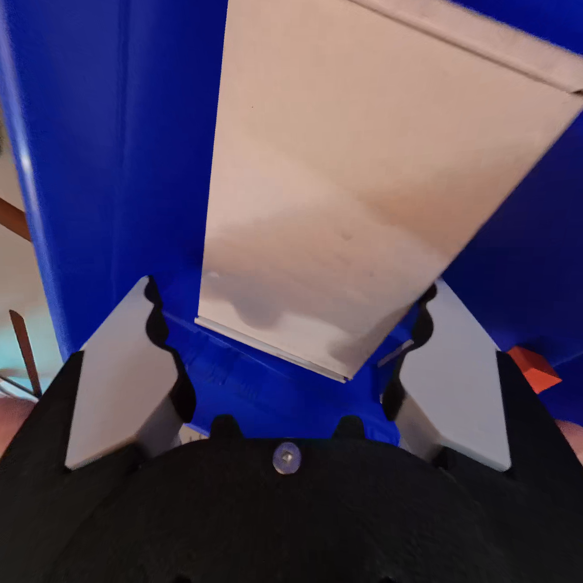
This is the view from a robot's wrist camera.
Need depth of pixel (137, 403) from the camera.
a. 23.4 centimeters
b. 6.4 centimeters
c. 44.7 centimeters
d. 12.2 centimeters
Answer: b
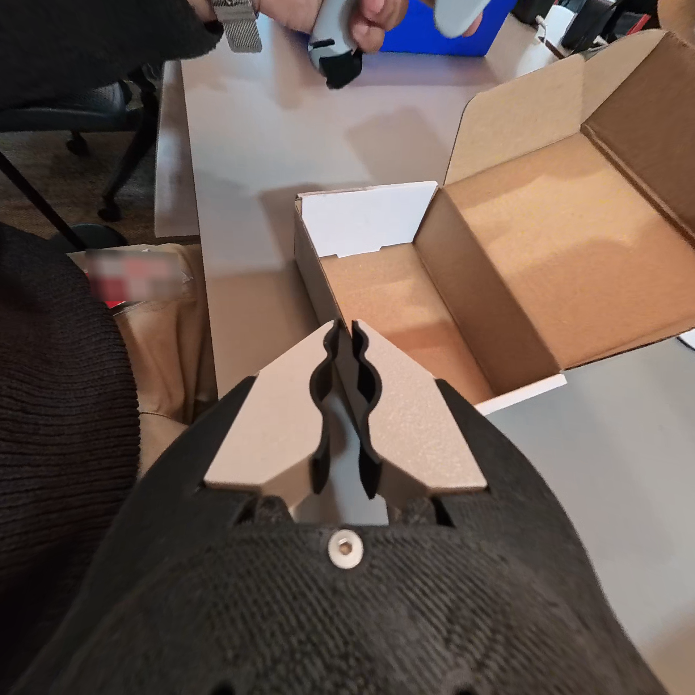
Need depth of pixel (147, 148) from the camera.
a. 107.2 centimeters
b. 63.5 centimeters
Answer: a
